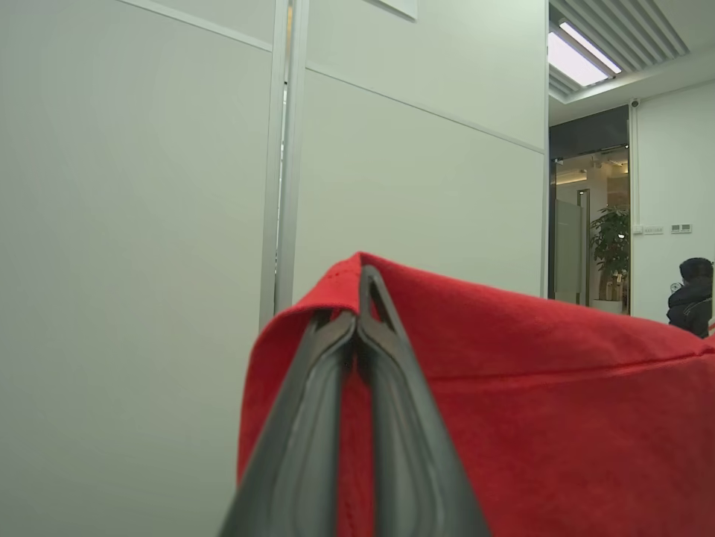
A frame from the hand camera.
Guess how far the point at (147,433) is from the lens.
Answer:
around 584 millimeters
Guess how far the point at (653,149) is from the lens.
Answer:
around 2709 millimeters
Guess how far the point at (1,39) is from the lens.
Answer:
around 403 millimeters
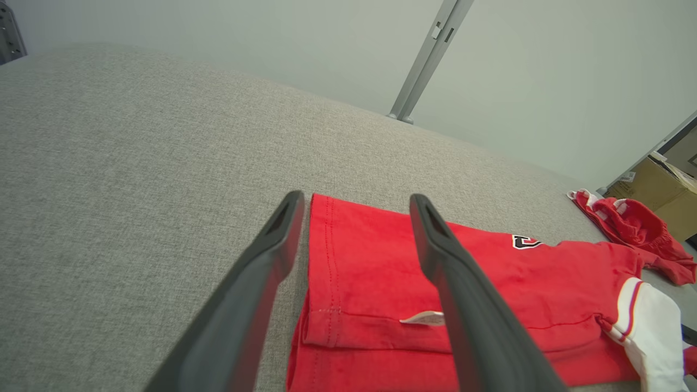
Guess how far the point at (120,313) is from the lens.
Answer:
around 136 millimeters
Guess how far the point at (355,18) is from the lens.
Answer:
around 556 millimeters
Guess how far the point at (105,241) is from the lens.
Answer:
around 155 millimeters
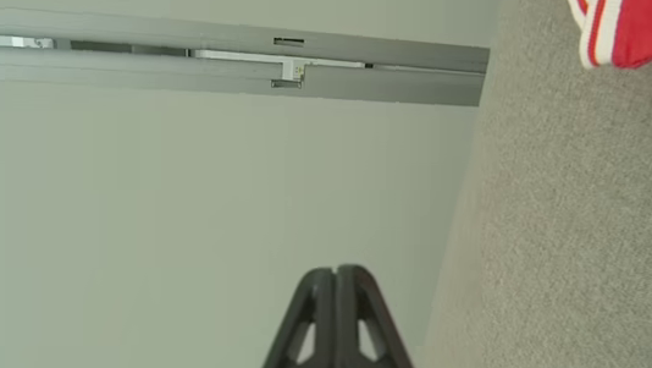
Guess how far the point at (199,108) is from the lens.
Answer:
around 661 millimeters
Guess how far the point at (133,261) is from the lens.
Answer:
around 727 millimeters
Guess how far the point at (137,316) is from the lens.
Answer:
around 761 millimeters
